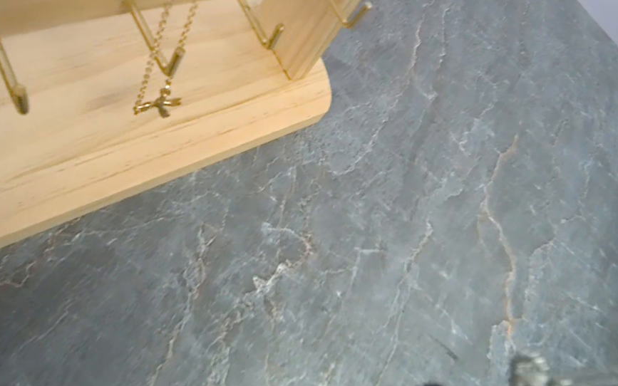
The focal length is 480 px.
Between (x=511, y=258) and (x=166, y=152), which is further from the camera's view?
(x=511, y=258)

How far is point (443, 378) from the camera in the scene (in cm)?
25.1

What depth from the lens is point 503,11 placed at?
413 millimetres

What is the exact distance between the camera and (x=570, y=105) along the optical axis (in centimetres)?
40.2

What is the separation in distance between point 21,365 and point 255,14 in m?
0.186

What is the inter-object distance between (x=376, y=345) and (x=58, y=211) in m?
0.154

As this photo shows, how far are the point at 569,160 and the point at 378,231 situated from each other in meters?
0.197

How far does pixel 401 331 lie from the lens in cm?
25.1

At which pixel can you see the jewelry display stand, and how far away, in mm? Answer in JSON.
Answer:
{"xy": [50, 164], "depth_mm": 190}

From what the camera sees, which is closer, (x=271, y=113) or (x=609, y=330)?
(x=271, y=113)

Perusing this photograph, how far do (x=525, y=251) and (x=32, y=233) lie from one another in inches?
10.85

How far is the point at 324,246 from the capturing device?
0.247 metres

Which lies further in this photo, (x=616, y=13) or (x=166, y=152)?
(x=616, y=13)

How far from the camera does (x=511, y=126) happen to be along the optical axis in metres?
0.355

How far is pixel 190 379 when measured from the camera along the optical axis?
198mm

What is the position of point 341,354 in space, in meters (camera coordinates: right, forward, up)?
(0.015, 0.231, -0.068)

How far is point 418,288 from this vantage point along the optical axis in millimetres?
265

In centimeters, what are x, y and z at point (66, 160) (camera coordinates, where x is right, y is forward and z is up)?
(-9.9, 19.3, 1.3)
